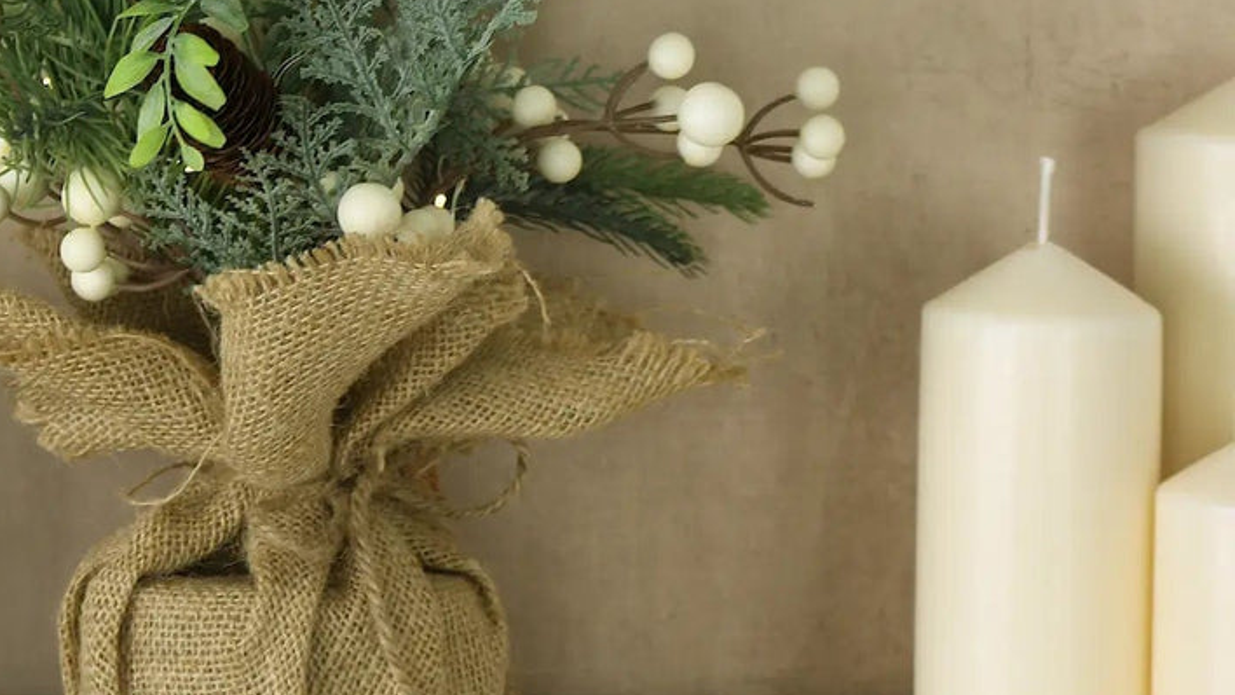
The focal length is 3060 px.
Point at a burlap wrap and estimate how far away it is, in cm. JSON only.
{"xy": [299, 500], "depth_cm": 83.5}
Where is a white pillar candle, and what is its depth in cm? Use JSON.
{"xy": [1033, 524], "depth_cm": 83.9}
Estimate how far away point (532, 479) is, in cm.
94.2
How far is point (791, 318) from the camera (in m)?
0.942
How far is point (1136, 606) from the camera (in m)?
0.845
